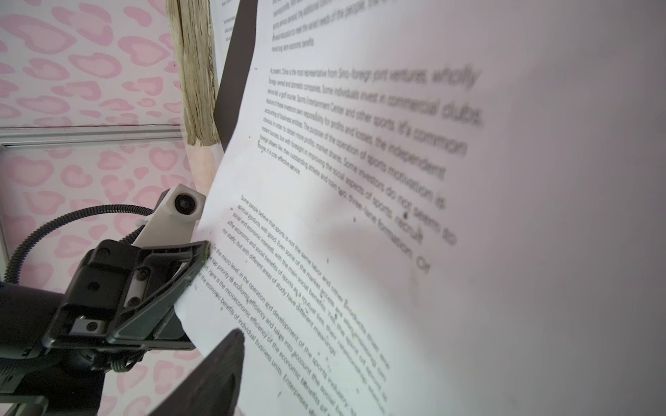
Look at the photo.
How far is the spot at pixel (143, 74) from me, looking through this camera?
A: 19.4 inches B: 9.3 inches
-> A
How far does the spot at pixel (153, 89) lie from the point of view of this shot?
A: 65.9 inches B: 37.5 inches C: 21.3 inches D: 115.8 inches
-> C
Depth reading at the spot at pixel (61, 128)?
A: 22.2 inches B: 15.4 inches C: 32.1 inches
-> A
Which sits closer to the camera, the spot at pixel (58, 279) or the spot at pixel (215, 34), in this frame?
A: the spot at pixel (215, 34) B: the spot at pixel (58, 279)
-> A
